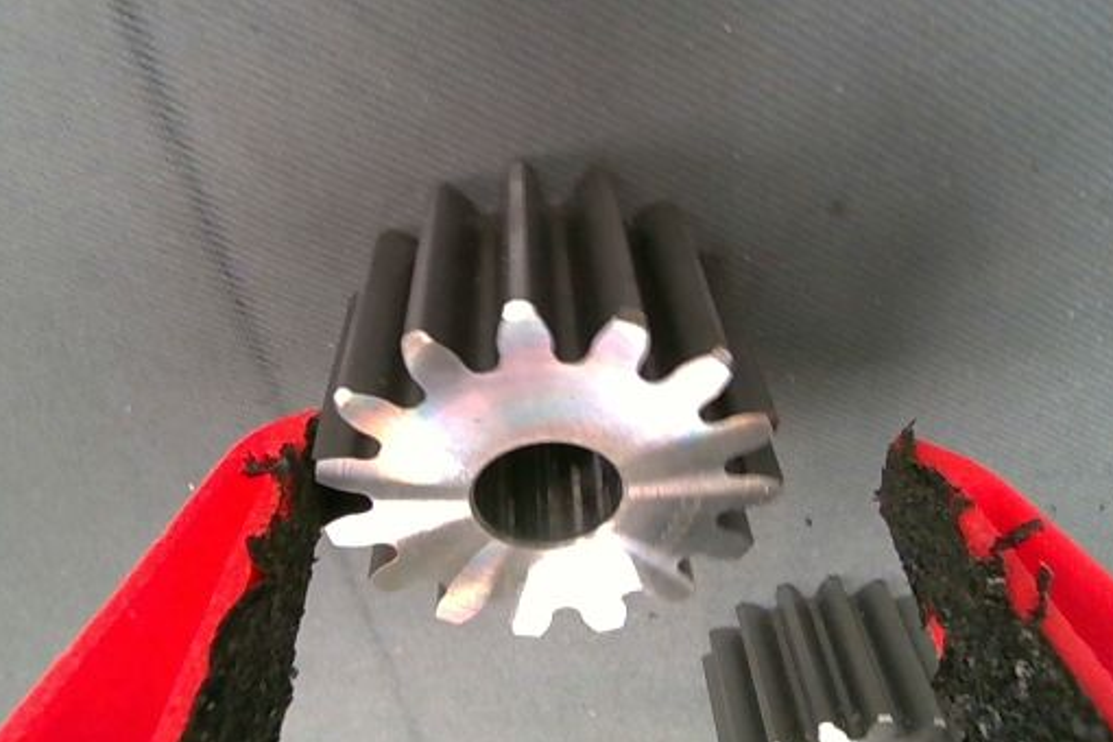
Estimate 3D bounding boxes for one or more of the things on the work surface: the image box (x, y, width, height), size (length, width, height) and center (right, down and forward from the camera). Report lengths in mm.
- metal gear: [316, 166, 465, 469], [44, 43, 34], [-1, 1, 99] mm

